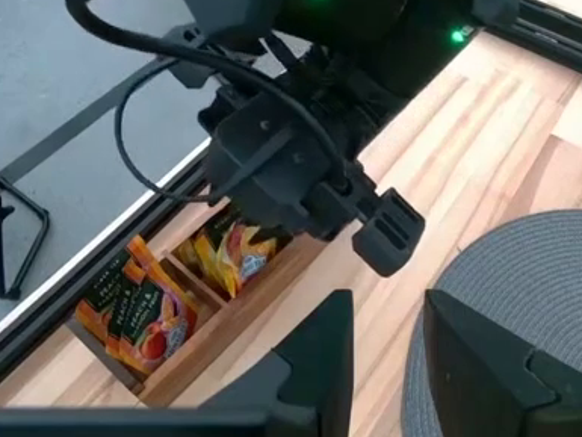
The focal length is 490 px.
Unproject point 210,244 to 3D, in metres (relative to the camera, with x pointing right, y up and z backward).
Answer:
(-0.056, -0.019, -0.360)

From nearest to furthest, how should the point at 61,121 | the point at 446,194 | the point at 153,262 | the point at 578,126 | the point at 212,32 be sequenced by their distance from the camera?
the point at 212,32 < the point at 153,262 < the point at 446,194 < the point at 578,126 < the point at 61,121

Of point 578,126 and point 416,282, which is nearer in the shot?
point 416,282

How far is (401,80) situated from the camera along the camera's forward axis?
9.00 inches

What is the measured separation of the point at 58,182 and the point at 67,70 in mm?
503

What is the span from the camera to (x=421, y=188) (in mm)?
467

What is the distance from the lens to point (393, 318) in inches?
15.59

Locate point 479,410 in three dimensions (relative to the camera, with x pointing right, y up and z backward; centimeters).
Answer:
(2.8, -2.9, -6.9)

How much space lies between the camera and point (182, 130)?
64.17 inches

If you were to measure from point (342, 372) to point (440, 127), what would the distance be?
471mm

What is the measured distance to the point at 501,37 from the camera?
58.6 centimetres

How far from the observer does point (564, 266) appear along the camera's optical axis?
41.2cm

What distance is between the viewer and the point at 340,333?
0.08m

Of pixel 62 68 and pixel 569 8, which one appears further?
pixel 62 68

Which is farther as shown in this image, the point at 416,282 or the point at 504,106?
the point at 504,106

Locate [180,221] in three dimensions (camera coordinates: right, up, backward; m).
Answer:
(-0.097, -0.003, -0.453)

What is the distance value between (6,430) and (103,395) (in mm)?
377

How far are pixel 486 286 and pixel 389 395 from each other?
12.8cm

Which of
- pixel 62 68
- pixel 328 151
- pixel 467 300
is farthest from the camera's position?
pixel 62 68

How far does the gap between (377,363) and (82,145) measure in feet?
4.80

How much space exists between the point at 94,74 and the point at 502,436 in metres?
1.94

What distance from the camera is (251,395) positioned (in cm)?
6.2

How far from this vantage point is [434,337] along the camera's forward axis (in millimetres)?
91
